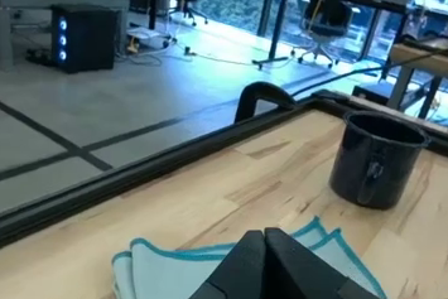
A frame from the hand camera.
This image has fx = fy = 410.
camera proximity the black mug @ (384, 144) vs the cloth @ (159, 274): the cloth
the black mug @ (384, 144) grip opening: 9 centimetres
